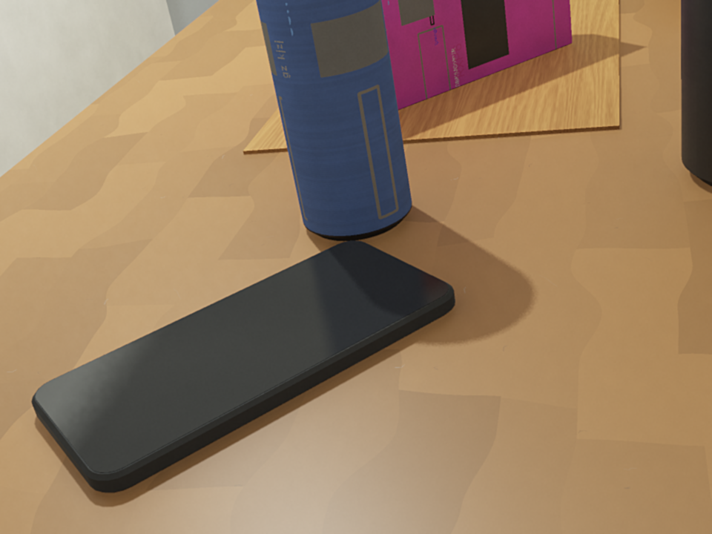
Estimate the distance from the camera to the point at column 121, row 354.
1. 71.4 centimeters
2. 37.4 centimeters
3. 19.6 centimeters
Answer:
2. 37.4 centimeters
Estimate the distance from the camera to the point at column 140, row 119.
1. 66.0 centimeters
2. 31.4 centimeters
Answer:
1. 66.0 centimeters
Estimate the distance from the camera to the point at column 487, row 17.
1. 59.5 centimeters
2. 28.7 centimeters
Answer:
1. 59.5 centimeters
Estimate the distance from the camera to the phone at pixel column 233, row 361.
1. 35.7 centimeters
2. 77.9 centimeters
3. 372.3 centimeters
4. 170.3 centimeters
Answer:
1. 35.7 centimeters
